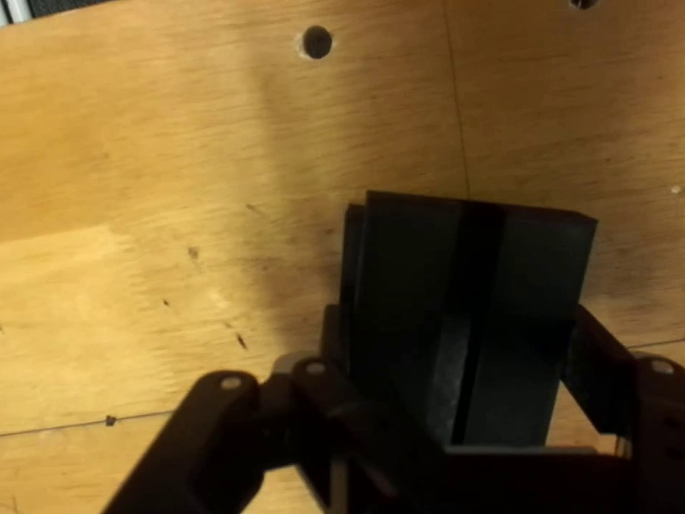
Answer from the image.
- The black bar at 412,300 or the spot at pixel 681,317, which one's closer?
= black bar at 412,300
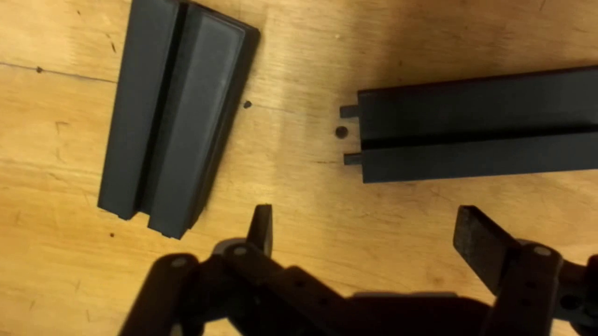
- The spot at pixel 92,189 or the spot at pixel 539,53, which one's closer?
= spot at pixel 539,53
